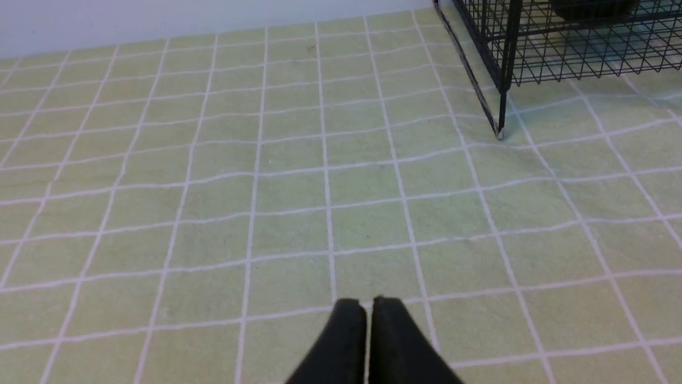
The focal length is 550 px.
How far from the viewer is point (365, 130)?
40.4 cm

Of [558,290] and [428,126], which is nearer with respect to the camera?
[558,290]

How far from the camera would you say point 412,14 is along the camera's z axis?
54.6 centimetres

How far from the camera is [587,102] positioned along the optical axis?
15.77 inches

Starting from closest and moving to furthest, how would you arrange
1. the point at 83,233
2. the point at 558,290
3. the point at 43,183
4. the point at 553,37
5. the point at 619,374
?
1. the point at 619,374
2. the point at 558,290
3. the point at 83,233
4. the point at 43,183
5. the point at 553,37

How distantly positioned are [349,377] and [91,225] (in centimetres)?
31.0

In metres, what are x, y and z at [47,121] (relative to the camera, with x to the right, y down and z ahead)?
(-0.235, -0.056, 0.452)

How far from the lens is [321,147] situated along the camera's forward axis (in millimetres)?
394

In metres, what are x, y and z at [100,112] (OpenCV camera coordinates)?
(-0.194, -0.064, 0.455)

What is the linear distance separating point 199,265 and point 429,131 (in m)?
0.185

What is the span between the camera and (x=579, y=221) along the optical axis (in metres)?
0.314

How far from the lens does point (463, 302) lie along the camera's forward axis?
0.917 feet

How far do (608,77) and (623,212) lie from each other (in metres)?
0.153

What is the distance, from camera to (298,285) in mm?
299

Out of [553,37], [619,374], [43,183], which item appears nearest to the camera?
[619,374]

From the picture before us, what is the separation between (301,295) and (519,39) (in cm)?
31.3

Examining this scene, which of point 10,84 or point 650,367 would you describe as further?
point 10,84

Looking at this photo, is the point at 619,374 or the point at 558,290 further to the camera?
the point at 558,290

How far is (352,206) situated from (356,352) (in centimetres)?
25.3

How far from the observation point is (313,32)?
53.4 centimetres

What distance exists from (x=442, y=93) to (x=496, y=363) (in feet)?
0.776

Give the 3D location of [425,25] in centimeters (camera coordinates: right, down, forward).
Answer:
(8.0, -15.7, 52.3)

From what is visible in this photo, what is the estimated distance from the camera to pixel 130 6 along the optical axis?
1.730ft
